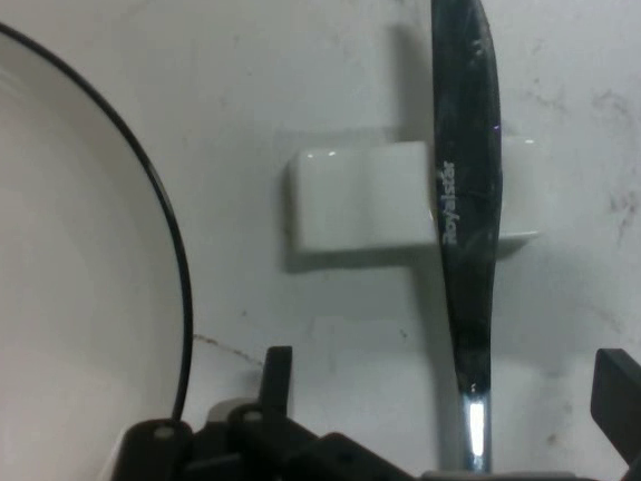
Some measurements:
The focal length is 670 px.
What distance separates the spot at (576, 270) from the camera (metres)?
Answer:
0.205 metres
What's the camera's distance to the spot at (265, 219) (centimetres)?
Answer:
20.4 centimetres
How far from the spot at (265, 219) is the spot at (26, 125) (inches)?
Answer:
3.0 inches
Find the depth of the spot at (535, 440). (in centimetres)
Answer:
20.3 centimetres
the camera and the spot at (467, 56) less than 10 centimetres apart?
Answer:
no
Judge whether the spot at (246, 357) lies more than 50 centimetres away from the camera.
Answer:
no
